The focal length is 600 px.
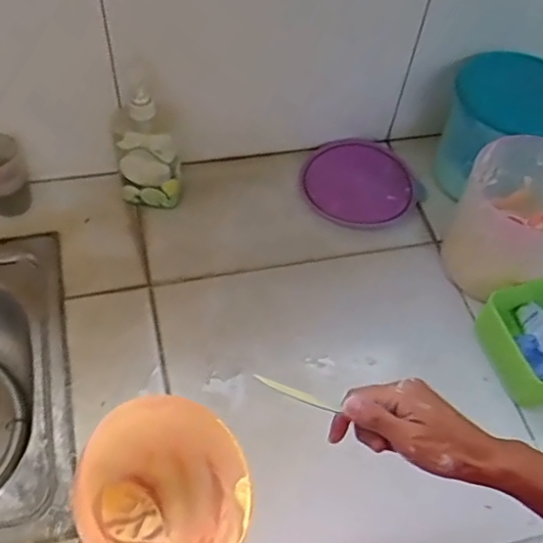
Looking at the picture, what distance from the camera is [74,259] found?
0.790m

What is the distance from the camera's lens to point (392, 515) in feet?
2.268

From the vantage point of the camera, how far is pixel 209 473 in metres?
0.437

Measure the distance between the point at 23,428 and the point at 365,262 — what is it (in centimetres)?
49.6

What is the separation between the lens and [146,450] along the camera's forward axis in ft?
1.436

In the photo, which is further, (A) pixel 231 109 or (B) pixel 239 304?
(A) pixel 231 109

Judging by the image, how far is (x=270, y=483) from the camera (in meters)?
0.682

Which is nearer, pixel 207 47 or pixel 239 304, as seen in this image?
pixel 239 304

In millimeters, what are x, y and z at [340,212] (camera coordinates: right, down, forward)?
(96, -82, 852)

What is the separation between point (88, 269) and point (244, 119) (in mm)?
443

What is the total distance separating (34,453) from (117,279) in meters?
0.238

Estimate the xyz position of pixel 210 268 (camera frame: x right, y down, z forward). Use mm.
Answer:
(-81, -3, 790)

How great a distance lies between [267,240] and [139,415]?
1.402 feet

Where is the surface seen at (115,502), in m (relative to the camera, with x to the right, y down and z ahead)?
(-0.114, 0.169, 0.426)

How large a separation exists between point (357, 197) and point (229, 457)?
524 millimetres

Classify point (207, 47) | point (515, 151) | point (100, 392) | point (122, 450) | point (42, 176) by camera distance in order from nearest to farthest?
1. point (122, 450)
2. point (100, 392)
3. point (515, 151)
4. point (42, 176)
5. point (207, 47)

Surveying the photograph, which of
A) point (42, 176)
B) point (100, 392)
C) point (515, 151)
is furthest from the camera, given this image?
point (42, 176)

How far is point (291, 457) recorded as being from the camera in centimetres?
69.2

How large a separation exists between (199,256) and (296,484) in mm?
311

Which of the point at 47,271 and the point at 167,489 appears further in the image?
the point at 47,271

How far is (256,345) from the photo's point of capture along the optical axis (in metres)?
0.761

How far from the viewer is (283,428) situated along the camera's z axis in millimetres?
695

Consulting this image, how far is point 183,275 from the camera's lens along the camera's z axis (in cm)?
78.4
